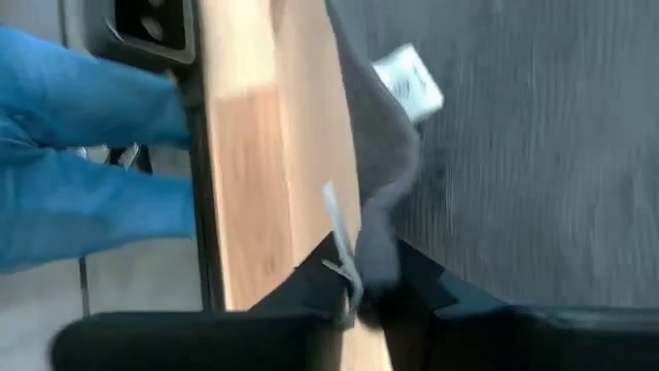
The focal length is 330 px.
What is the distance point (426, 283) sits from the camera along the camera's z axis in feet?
0.221

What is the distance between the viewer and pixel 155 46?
0.573 feet

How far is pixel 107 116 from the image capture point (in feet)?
2.027

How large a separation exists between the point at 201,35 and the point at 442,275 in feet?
0.626

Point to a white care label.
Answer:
(409,83)

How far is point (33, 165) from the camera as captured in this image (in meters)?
0.518

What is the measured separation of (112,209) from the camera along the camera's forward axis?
60.9cm

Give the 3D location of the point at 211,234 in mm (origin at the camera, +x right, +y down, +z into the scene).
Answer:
(-70, 28, 196)

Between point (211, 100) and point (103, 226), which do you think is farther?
point (103, 226)

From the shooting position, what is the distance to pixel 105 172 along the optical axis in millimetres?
624

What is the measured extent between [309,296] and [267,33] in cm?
14.8

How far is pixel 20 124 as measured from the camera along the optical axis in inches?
20.12

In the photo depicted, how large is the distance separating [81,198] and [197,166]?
1.653ft

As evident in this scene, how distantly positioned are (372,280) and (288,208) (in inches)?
3.55

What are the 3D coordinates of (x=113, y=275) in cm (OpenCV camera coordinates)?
(-77.9, 32.0, 119.1)

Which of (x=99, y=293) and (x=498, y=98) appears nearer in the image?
(x=498, y=98)

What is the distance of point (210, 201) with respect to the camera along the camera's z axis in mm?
196
